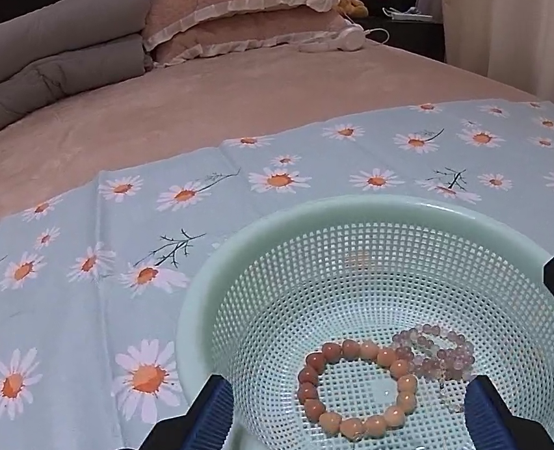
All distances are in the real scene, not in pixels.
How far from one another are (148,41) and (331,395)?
1225mm

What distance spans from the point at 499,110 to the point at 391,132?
0.836 ft

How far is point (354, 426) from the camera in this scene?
188mm

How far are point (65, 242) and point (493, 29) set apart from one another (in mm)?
1571

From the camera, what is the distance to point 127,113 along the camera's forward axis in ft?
2.505

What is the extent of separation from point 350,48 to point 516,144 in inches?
28.26

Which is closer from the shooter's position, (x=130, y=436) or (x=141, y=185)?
(x=130, y=436)

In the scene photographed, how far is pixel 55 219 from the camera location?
43.1 cm

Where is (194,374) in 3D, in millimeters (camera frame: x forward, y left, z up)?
(149, 34, -58)

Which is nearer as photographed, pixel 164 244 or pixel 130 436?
pixel 130 436

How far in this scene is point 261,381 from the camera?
8.79 inches

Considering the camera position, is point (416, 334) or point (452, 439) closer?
point (452, 439)

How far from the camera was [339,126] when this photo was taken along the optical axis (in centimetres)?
55.3

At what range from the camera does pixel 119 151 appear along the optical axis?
0.579m

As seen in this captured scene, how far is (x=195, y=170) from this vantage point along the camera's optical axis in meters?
0.474

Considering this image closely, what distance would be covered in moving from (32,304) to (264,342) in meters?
0.230

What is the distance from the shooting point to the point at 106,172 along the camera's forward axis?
49.8 cm

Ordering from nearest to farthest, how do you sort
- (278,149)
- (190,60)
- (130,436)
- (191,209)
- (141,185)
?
(130,436)
(191,209)
(141,185)
(278,149)
(190,60)

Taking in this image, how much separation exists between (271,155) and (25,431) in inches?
15.51

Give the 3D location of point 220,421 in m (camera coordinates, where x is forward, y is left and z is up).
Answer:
(0.103, 0.018, -0.054)

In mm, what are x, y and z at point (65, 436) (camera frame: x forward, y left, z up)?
(206, 144, -127)

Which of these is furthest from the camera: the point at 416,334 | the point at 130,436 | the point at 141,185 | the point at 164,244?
the point at 141,185

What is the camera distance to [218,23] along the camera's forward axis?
118.6 cm
